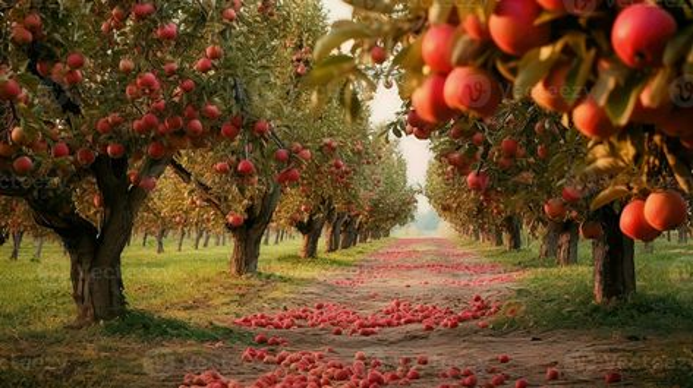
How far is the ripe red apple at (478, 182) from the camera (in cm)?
560.5
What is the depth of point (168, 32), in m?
7.871
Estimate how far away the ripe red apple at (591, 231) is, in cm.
571.5
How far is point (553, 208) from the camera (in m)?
5.355
